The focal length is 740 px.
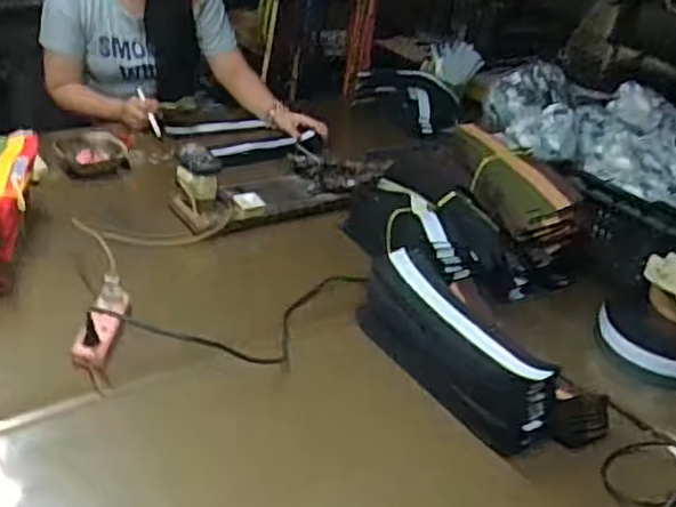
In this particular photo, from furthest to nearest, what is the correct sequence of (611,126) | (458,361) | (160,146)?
(160,146) → (611,126) → (458,361)

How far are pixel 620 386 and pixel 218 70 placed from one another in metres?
1.226

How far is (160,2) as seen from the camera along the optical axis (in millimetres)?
1837

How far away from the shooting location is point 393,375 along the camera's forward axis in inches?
38.97

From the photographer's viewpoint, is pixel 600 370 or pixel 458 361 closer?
pixel 458 361

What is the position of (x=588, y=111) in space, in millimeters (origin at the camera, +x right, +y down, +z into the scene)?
(475, -270, 1421)

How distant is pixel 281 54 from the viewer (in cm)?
231.0

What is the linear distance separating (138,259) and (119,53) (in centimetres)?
70.4

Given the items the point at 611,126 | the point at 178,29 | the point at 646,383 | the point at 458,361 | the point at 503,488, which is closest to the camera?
the point at 503,488

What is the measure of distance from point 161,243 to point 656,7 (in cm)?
159.2

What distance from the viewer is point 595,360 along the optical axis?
116.2 cm

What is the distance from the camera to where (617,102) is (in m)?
1.388

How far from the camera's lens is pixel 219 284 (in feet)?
4.410

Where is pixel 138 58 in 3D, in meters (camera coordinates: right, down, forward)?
(-0.492, -0.481, 1.795)

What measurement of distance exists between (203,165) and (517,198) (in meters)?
0.536

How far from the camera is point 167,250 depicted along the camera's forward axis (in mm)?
1307

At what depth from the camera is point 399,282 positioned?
1042 mm

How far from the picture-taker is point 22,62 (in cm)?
222.1

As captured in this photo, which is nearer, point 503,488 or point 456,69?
point 503,488

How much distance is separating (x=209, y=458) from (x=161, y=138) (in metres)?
0.971

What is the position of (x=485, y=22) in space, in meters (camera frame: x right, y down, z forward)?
(0.491, -0.770, 2.477)

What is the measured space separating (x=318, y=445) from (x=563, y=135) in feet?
2.342

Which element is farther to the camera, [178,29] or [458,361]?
[178,29]
